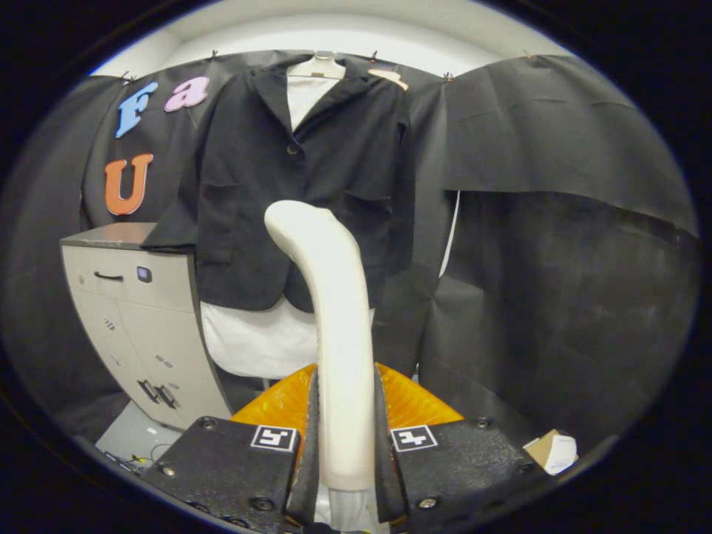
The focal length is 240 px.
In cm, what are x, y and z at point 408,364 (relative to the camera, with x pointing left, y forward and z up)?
(-26.3, 108.0, -55.6)

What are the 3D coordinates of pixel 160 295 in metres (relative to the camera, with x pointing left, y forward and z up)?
(0.417, 0.379, -0.068)

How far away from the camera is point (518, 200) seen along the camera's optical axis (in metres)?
0.592

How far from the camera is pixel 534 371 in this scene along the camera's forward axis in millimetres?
488

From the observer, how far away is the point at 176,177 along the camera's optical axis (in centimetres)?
67.6

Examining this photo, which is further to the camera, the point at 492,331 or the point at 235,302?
the point at 492,331

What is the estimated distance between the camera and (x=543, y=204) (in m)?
0.494

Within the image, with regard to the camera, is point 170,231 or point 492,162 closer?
point 170,231

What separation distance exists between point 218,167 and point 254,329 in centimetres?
35.5

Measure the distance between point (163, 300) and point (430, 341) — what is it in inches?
40.77

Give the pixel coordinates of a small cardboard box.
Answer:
[553, 451]

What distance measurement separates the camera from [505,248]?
677 millimetres

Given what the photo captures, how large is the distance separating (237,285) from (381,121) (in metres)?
0.455

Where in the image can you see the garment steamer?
[331,318]

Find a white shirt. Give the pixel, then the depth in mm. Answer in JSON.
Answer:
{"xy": [259, 337], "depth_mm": 416}

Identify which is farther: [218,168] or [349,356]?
[218,168]

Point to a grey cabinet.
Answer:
(140, 311)

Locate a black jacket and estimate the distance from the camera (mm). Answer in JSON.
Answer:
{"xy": [305, 171], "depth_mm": 376}

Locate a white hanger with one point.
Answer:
(315, 66)

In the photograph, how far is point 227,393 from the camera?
54.3 centimetres

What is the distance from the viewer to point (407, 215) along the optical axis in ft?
1.624

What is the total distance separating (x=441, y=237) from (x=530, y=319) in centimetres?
54.5

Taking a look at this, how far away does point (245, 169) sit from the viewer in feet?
1.159
